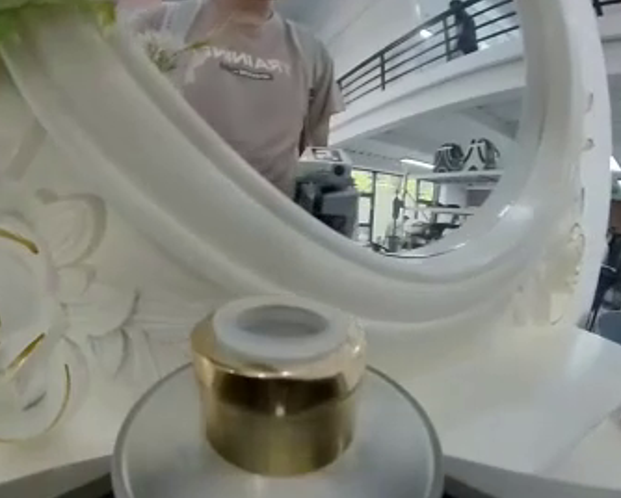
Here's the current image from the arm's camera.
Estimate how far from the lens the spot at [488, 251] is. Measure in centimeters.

About 22 centimetres

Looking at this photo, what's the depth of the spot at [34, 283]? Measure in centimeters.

About 8 centimetres

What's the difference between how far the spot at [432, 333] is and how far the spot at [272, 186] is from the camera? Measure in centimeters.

About 6 centimetres

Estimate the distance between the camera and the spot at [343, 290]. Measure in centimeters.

About 14 centimetres

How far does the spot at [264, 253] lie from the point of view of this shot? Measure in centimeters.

About 12 centimetres

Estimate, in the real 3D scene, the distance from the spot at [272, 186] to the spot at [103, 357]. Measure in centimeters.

About 11 centimetres

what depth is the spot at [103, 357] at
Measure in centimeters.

About 10 centimetres

